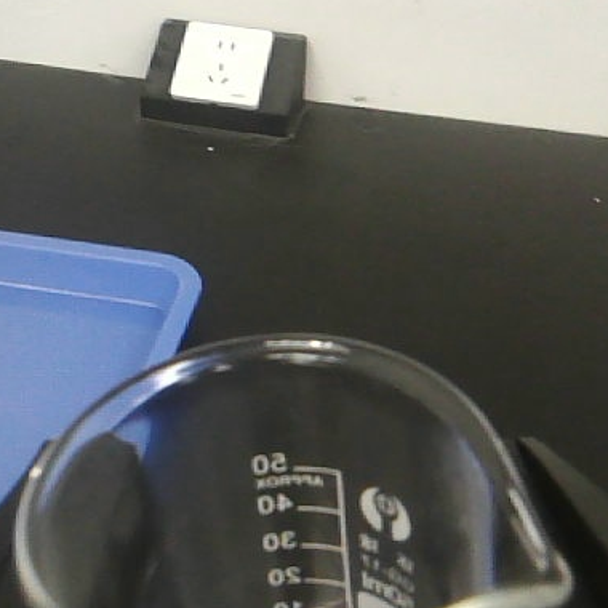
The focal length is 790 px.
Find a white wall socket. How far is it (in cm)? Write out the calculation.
Pixel: (223, 58)
Opposite edges: (179, 58), (266, 71)
Size in the image = sqrt((266 - 179)^2 + (71 - 58)^2) = 88 px
Real size: about 8.6 cm
Depth = focal length * real size / size in the image = 790 * 8.6 / 88 = 77.2 cm
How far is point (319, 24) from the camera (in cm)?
78.1
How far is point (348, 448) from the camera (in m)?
0.120
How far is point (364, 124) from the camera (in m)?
0.786
